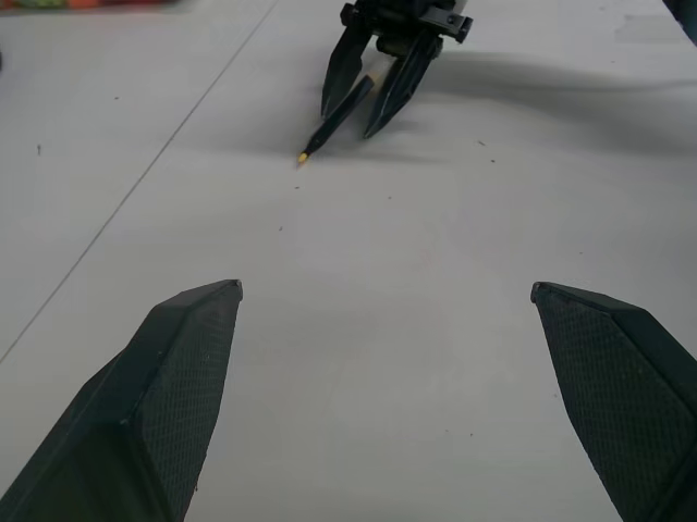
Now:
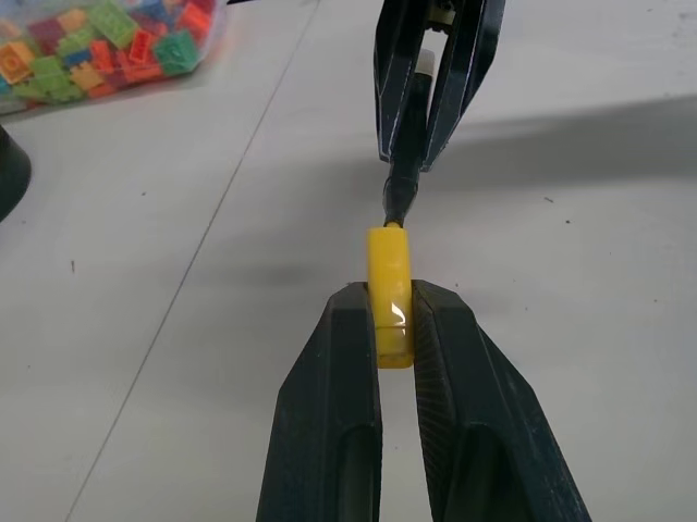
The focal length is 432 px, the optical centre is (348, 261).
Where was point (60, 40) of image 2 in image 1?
out of view
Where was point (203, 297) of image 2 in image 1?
[159, 185]
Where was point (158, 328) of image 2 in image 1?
[113, 206]
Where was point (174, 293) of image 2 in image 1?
[133, 180]
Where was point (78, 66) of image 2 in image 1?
out of view
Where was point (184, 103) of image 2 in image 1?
[167, 26]
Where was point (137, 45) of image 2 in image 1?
out of view
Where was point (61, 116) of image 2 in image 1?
[39, 19]
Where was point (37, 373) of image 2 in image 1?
out of view
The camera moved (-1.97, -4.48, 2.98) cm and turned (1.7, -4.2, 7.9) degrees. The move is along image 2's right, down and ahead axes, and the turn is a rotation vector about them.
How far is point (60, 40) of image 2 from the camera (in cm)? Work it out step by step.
Match in image 1: out of view, so can't triangulate
Depth ~ 41.4 cm
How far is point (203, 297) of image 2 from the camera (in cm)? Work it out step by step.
Match in image 1: (159, 185)
Lens distortion: small
Without the rotation = (159, 185) rotated by (-1.7, 4.2, -7.9) degrees = (189, 224)
Shift in y = 224 - 297 = -73 px
Pixels from centre = 224 - 261 = -37 px
Depth = (focal length * move down - pixels from centre * move ahead) / shift = (432 * (-4.48) - (-37) * 2.98) / (-73) = (-1935.36 - (-110.26)) / (-73) = -1825.1 / (-73) = 25.0 cm
